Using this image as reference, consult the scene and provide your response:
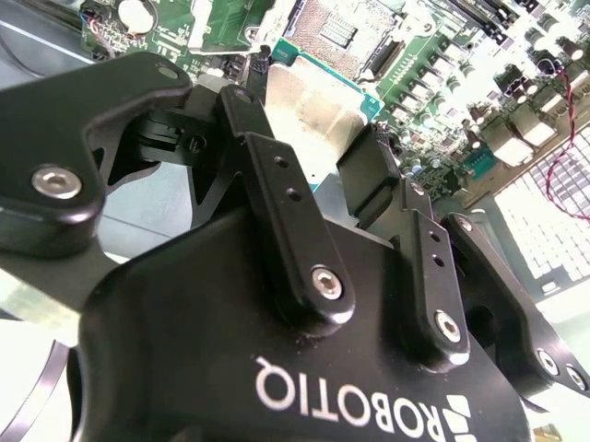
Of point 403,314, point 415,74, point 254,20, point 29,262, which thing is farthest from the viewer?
point 415,74

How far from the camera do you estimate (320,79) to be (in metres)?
0.14

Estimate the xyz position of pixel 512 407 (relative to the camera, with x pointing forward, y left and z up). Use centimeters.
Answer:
(8.4, -5.1, -4.4)

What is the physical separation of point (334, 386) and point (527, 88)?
0.26 metres

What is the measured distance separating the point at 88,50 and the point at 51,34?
0.02 m

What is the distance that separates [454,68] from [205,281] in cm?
23.9

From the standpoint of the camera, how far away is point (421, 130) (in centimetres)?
27.8

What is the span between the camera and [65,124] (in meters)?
0.07

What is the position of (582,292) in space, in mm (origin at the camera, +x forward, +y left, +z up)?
(199, -159, -40)

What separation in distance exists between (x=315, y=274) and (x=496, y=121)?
10.13 inches

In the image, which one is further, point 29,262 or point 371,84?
point 371,84

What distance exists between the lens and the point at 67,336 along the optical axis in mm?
65

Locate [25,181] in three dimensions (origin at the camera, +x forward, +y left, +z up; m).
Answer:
(0.061, 0.045, 0.006)

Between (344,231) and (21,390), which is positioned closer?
(344,231)

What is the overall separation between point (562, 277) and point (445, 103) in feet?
0.44

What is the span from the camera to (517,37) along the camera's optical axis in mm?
226

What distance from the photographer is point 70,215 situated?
6.2cm

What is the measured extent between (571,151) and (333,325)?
25.1 centimetres

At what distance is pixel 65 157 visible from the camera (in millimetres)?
69

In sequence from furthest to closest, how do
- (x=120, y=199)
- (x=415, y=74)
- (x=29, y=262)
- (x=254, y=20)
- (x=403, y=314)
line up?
(x=415, y=74)
(x=254, y=20)
(x=120, y=199)
(x=403, y=314)
(x=29, y=262)

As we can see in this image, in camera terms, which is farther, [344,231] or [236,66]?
[236,66]

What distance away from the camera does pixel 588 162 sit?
8.85 inches

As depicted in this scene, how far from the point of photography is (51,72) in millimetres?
214
